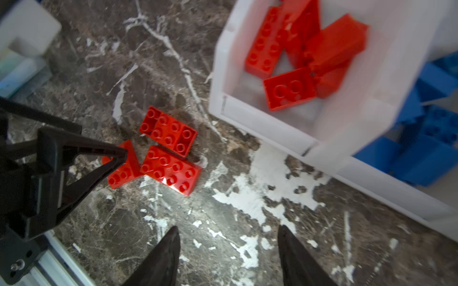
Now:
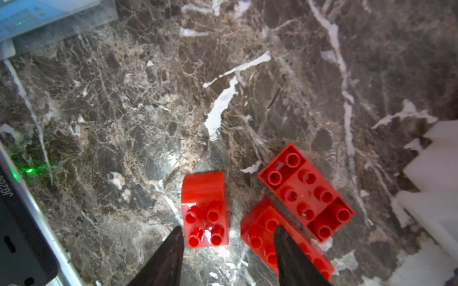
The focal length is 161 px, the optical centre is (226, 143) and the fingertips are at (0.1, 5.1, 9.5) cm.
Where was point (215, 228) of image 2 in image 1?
[124, 171]
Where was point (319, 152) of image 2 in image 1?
[180, 107]
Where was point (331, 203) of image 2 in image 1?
[181, 131]
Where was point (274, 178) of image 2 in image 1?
[144, 127]
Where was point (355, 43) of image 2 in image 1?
[179, 41]
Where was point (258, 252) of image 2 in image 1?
[150, 175]
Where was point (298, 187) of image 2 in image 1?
[161, 128]
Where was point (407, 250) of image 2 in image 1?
[253, 148]
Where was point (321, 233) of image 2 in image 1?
[180, 150]
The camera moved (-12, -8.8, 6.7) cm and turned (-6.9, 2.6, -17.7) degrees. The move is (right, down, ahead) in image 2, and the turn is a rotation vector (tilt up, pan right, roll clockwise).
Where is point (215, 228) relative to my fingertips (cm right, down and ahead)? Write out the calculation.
Same point in image 1: (124, 171)
Lens distortion: small
Corrected for the turn = (124, 171) rotated by (6.9, -2.6, 17.7) degrees = (113, 118)
Shift in y = 118 - 228 = -110 px
Pixels from centre = 118 - 143 = -25 px
Depth = (focal length · move down - pixels from centre · move ahead) / shift = (161 · (-8.8) - (-25) · 6.7) / (-110) = (-1416.8 - (-167.5)) / (-110) = -1249.3 / (-110) = 11.4 cm
Right of the camera ≈ -0.8 cm
Down from the camera ≈ 5.6 cm
Offset = (right, down, depth) - fingertips = (-0.8, 5.6, 11.4) - (0.1, 5.1, 9.5) = (-0.9, 0.5, 1.9) cm
Would the fingertips close on that exact spot? maybe
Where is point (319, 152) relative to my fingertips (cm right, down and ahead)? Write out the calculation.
Same point in image 1: (180, 107)
Lens distortion: small
Corrected for the turn = (180, 107) rotated by (6.9, -2.6, 17.7) degrees = (187, 71)
Shift in x = 187 - 319 = -132 px
Pixels from centre = 187 - 226 = -39 px
Depth = (focal length · move right - pixels from centre · move ahead) / shift = (161 · (-12) - (-39) · 6.7) / (-132) = (-1932 - (-261.3)) / (-132) = -1670.7 / (-132) = 12.7 cm
Right of the camera = (x - centre x) · depth / focal length = (319 - 226) · 12.7 / 161 = 7.3 cm
Down from the camera = (y - centre y) · depth / focal length = (152 - 143) · 12.7 / 161 = 0.7 cm
Offset = (right, down, depth) - fingertips = (7.3, 0.7, 12.7) - (0.1, 5.1, 9.5) = (7.2, -4.4, 3.2) cm
Would the fingertips close on that exact spot? no
